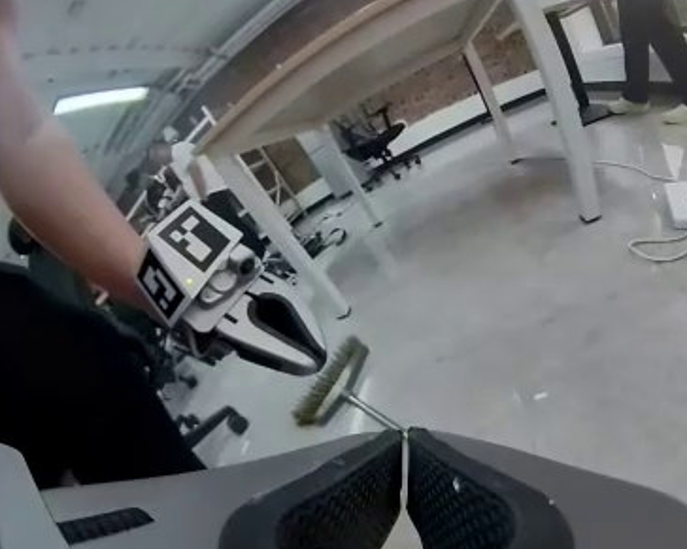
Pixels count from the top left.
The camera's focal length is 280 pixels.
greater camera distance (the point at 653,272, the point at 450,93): the point at 450,93
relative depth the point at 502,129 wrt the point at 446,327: 51.2 centimeters
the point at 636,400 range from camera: 26.3 centimeters
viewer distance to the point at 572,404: 33.7 centimeters
